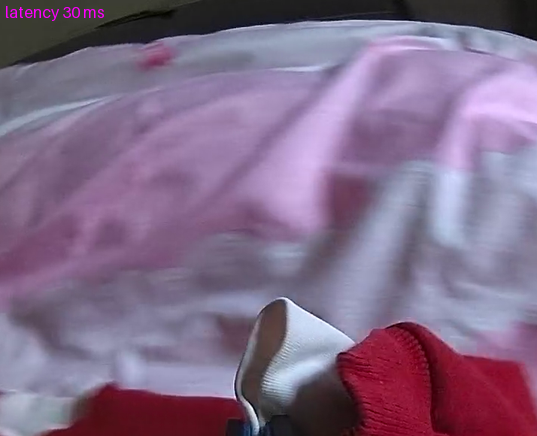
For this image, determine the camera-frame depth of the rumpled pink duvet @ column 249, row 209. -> 338 millimeters
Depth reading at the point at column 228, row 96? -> 430 millimeters
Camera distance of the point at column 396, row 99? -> 386 millimeters
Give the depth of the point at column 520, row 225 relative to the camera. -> 275 millimeters
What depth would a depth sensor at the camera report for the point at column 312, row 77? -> 457 millimeters
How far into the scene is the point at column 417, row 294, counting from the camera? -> 281 millimeters
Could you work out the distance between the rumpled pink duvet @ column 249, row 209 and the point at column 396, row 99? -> 167 millimeters
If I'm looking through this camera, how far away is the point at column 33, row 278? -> 390 millimeters
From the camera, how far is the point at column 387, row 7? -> 1766 millimeters
